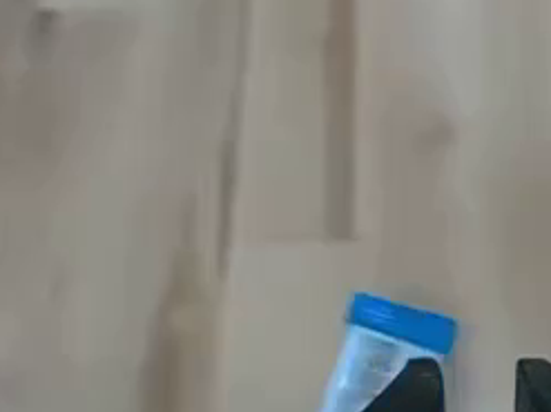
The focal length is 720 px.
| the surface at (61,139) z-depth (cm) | 29.0 |
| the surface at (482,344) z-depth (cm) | 22.3 |
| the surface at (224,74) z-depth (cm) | 29.4 |
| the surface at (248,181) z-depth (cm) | 26.8 |
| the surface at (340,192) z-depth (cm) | 25.9 |
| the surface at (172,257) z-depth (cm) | 25.8 |
